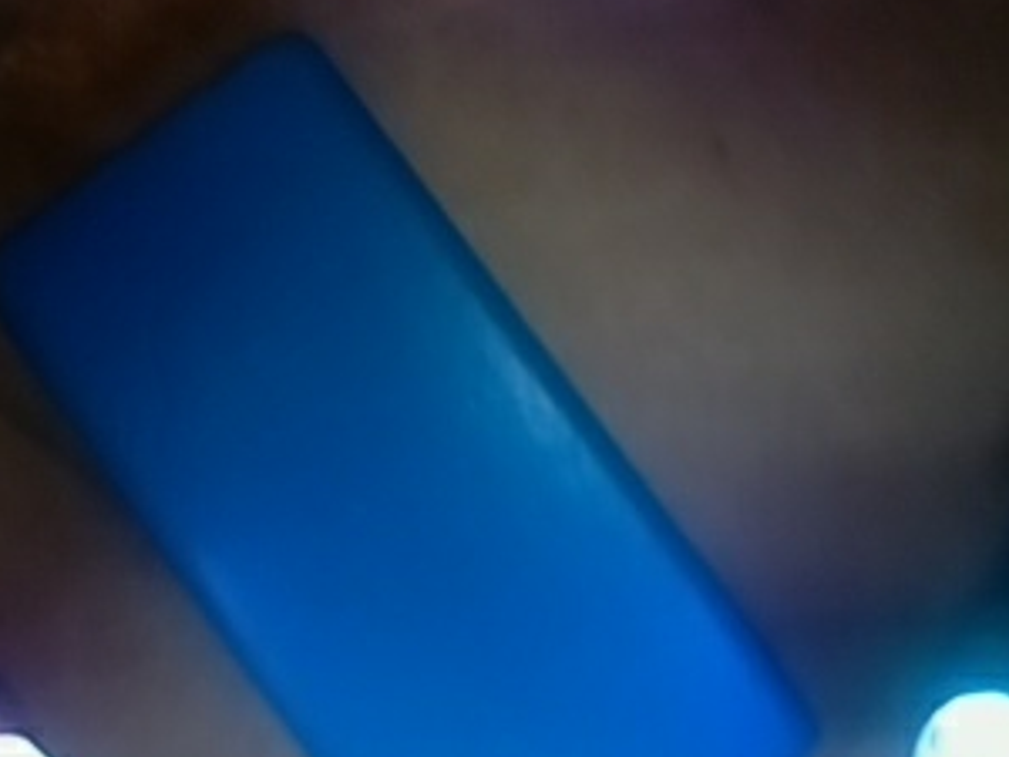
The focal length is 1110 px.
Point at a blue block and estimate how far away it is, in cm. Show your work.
Position in the image: (284, 354)
Opposite edges: (224, 633), (562, 383)
Apparent size = √((562 - 224)² + (633 - 383)²) = 420 px
Actual size ≈ 3.5 cm
Depth = focal length · actual size / apparent size = 1110 · 3.5 / 420 = 9.2 cm
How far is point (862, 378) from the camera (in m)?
0.101
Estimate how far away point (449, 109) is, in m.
0.105
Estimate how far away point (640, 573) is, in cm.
8.9
